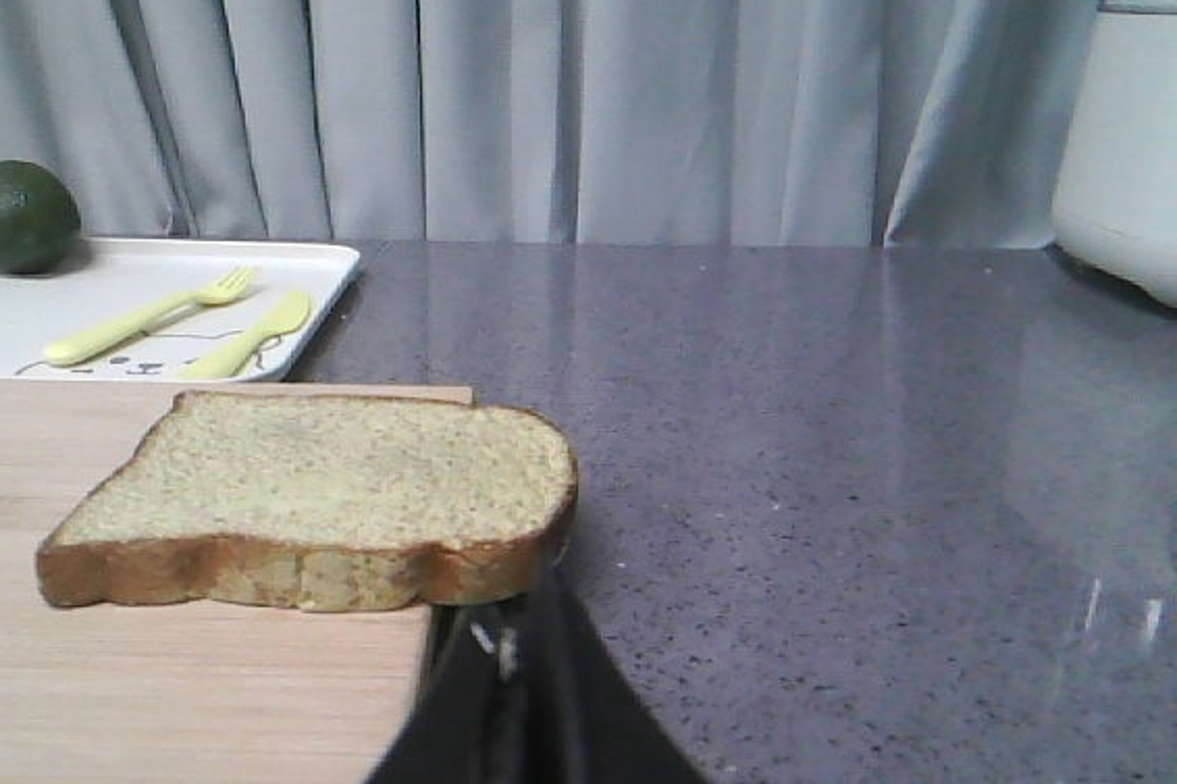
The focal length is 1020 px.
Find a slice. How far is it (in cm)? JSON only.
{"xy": [288, 502], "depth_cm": 29.9}
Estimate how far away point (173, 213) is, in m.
0.776
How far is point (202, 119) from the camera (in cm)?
74.7
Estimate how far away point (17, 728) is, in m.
0.234
